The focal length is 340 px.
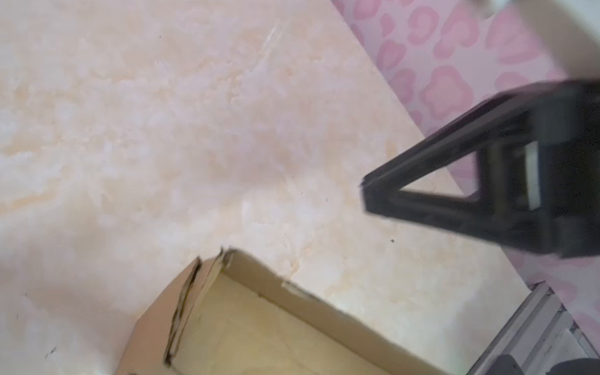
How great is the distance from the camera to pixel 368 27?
81.2cm

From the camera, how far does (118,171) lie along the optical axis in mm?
318

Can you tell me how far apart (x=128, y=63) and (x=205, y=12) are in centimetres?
18.1

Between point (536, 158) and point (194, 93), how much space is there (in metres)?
0.360

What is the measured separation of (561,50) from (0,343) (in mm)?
360

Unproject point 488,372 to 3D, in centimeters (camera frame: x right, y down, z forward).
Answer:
(23.2, 22.3, 49.2)

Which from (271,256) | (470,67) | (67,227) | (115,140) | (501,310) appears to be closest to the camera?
(67,227)

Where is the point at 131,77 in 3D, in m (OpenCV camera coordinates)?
(-0.200, -0.123, 0.386)

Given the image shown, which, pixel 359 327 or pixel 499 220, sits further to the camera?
pixel 499 220

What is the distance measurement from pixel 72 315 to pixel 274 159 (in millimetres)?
297

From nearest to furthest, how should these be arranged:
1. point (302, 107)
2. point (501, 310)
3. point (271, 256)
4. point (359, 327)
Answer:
point (359, 327), point (271, 256), point (302, 107), point (501, 310)

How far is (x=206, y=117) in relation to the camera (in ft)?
1.399

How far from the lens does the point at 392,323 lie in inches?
17.41

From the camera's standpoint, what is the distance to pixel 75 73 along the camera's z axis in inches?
13.47

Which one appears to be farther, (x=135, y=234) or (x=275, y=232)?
(x=275, y=232)

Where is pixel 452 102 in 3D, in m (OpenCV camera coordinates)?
(0.266, -0.140, 0.749)

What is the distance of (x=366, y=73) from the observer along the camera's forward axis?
2.356 feet

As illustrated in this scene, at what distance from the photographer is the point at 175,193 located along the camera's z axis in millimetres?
346

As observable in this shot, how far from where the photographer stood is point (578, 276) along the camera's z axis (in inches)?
26.96

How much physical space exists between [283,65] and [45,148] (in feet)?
1.268

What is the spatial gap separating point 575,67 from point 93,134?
13.78 inches

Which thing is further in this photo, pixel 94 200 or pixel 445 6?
pixel 445 6

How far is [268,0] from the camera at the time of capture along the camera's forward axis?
0.650 m
